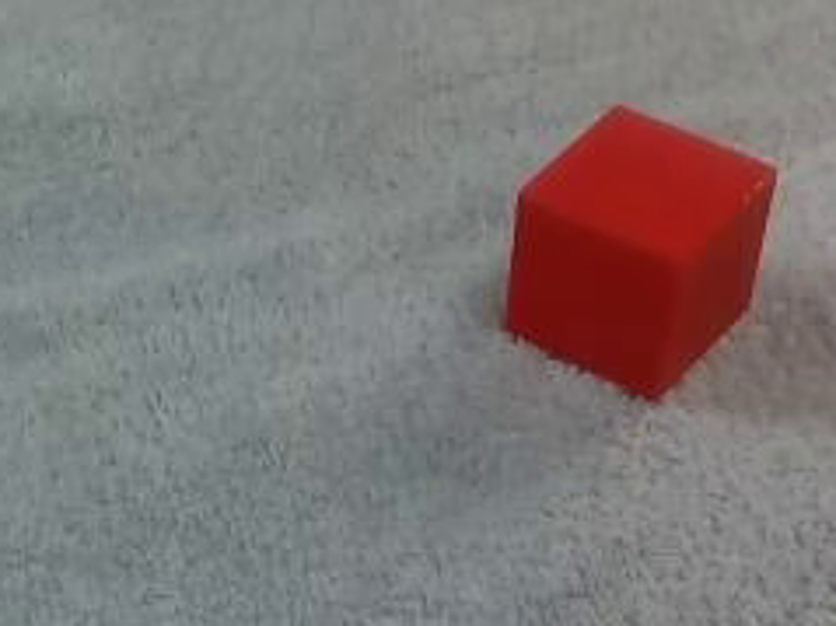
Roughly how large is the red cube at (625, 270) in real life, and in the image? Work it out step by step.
Actual size ≈ 5.2 cm
Opposite edges: (586, 364), (683, 132)
Apparent size = √((683 − 586)² + (364 − 132)²) = 251 px
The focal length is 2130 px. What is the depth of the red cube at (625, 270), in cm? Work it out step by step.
Depth = focal length × actual size / apparent size = 2130 × 5.2 / 251 = 44.1 cm
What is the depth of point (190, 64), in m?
0.552
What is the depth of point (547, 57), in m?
0.543
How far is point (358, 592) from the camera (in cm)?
42.2
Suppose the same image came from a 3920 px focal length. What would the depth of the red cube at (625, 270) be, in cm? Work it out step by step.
Depth = focal length × actual size / apparent size = 3920 × 5.2 / 251 = 81.2 cm
